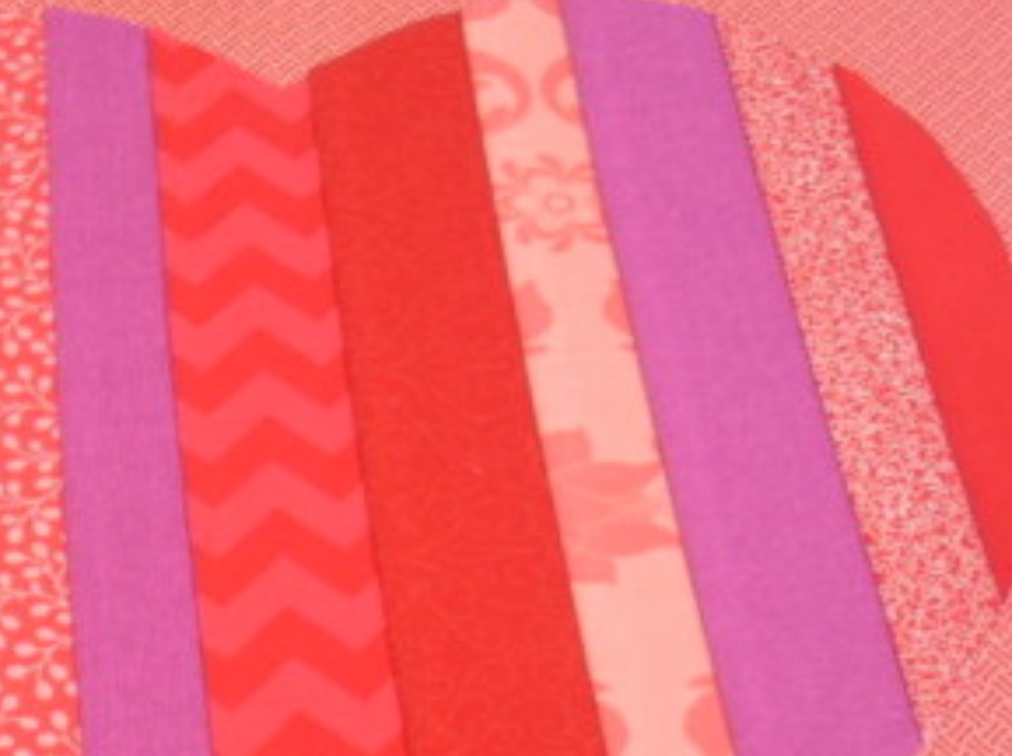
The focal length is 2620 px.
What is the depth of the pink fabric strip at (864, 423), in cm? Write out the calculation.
Endpoints: (748, 32), (953, 703)
Real size ≈ 15.5 cm
Apparent size = √((953 - 748)² + (703 - 32)²) = 702 px
Distance from the camera = focal length · real size / apparent size = 2620 · 15.5 / 702 = 57.8 cm
